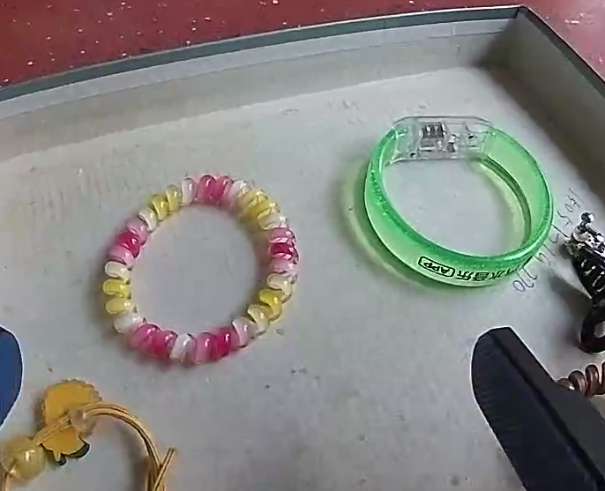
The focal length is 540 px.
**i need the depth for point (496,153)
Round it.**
22 cm

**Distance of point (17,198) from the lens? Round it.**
20 cm

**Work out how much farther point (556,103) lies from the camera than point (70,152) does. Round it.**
4 cm

